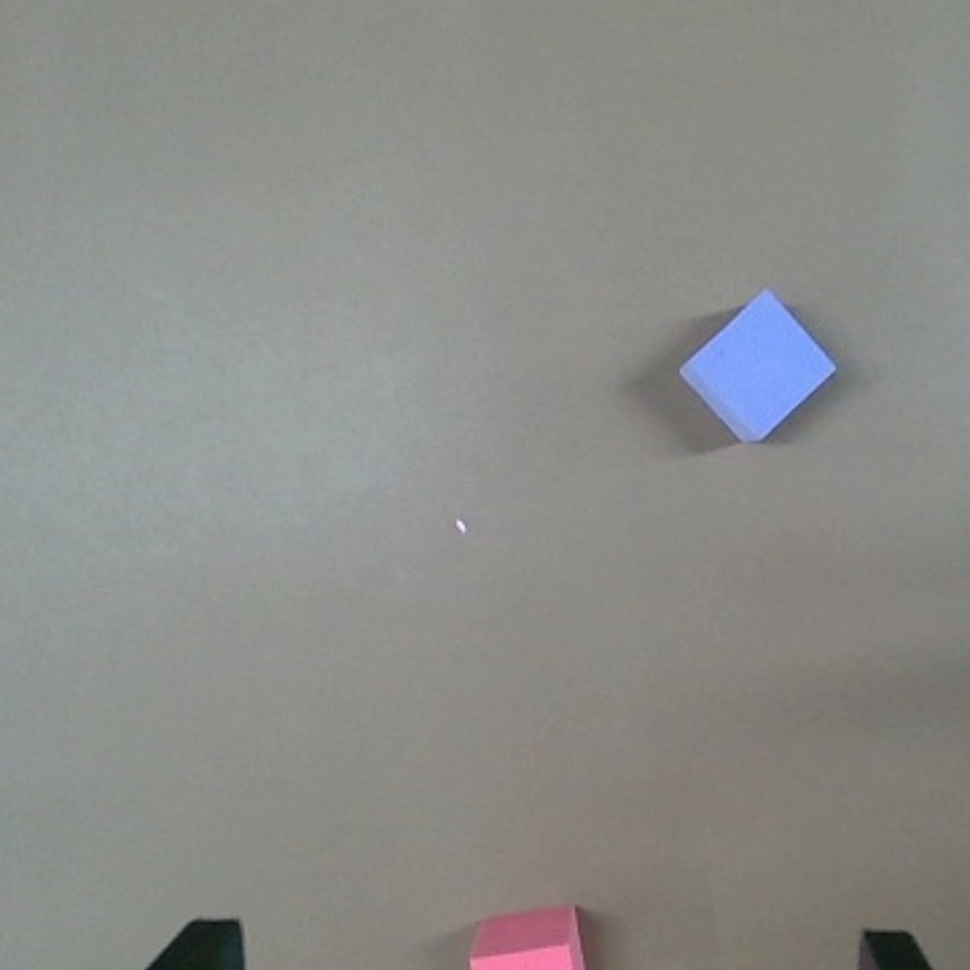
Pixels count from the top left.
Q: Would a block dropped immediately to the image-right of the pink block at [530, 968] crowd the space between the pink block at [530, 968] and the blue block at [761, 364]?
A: Yes.
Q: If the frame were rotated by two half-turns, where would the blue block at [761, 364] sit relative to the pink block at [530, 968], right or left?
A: Right.
